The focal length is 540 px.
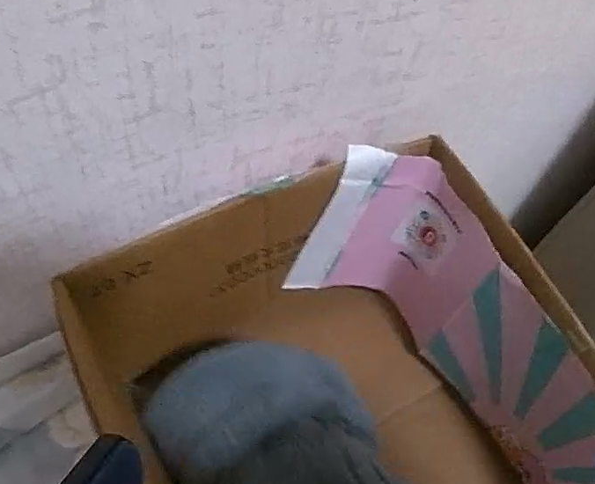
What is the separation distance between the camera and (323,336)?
0.935 feet

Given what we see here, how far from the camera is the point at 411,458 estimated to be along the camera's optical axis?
0.252 m

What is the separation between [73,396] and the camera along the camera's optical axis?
0.250 meters

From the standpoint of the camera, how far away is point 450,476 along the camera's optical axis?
0.247 meters

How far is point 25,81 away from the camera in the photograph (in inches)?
6.07

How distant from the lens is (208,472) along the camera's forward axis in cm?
19.0

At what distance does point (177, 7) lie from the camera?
16.3 cm

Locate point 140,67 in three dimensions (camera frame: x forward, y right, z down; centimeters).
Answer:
(17.3, -5.4, -6.0)

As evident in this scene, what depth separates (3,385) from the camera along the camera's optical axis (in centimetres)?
24.2

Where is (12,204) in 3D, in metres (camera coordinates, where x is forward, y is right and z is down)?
(0.186, -0.109, -0.017)

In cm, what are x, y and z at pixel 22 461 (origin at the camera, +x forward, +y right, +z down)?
(22.5, -13.9, 10.1)

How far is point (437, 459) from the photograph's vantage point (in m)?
0.252

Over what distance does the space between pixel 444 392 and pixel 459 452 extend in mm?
34
